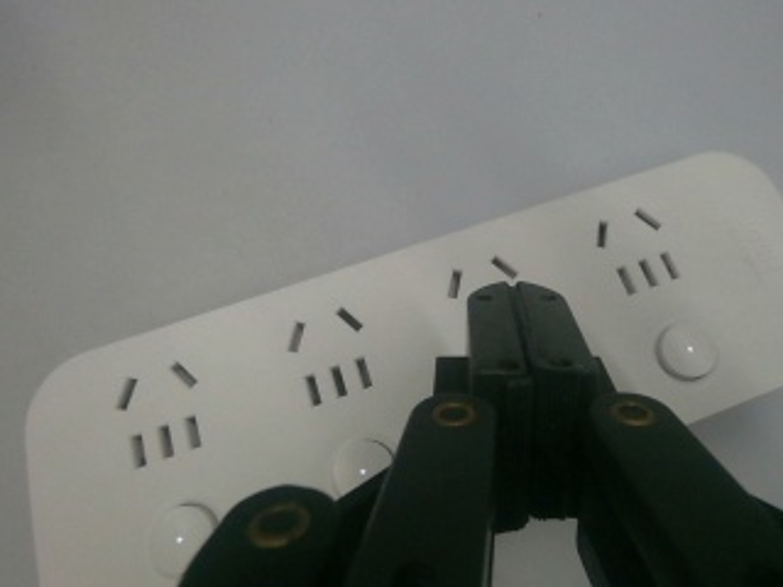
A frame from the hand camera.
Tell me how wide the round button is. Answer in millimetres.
15 millimetres.
